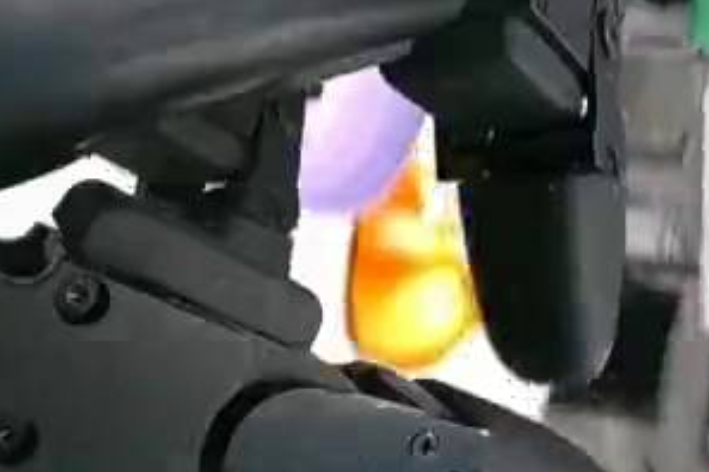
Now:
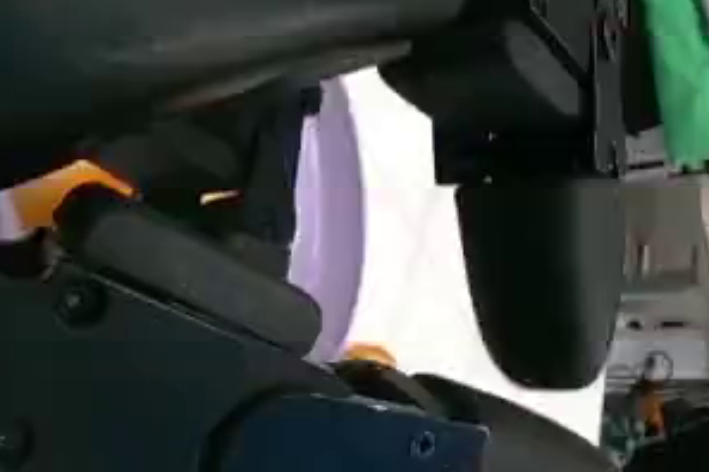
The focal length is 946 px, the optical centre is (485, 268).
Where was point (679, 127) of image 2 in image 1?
[705, 12]
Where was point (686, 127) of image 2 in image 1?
out of view
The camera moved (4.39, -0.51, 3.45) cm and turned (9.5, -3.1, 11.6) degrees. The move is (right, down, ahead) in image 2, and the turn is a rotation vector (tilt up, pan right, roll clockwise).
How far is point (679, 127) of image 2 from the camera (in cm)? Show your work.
Match in image 1: (705, 12)
Lens distortion: small
Without the rotation = (705, 12) rotated by (-9.5, 3.1, -11.6) degrees = (711, 129)
Parallax in x = 711 - 679 = 32 px
Pixels from centre = 711 - 485 = 226 px
Depth = (focal length * move right - pixels from centre * move ahead) / parallax = (946 * 4.39 - 226 * 3.45) / 32 = (4152.94 - 779.7) / 32 = 3373.24 / 32 = 105.4 cm
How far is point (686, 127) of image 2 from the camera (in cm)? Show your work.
Match in image 1: out of view, so can't triangulate
Depth: about 103.8 cm
